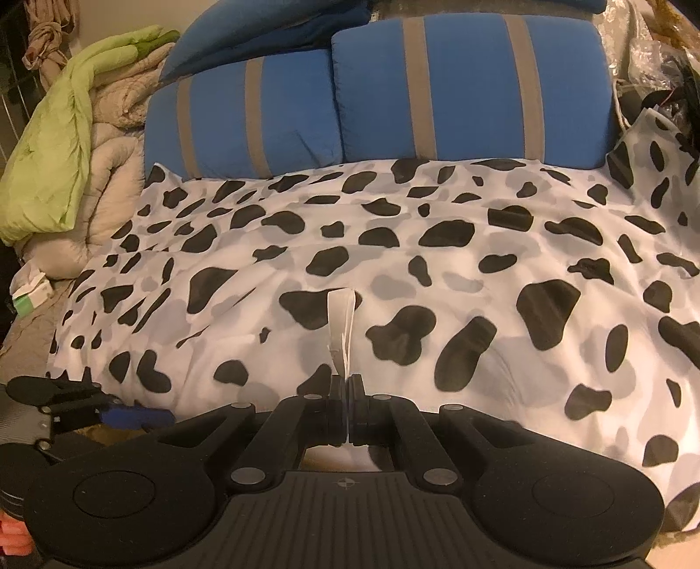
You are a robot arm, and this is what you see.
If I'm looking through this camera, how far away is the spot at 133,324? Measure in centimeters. Somewhere near 44.2cm.
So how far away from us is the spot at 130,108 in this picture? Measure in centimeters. It's roughly 68.4cm from the lens.
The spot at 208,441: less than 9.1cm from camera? Yes
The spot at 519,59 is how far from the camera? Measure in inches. Close to 16.4in.
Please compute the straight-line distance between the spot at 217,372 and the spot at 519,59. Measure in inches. The distance is about 28.0in.
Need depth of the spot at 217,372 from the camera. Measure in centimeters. Around 35.2cm.
